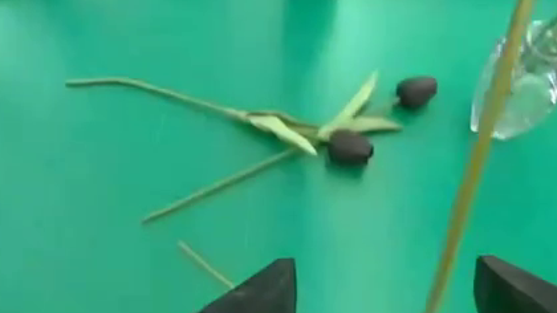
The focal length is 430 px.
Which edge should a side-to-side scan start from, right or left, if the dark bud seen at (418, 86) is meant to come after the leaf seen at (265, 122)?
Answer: left
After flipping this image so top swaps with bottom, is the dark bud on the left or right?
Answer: right
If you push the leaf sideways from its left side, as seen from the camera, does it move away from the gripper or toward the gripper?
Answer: toward the gripper
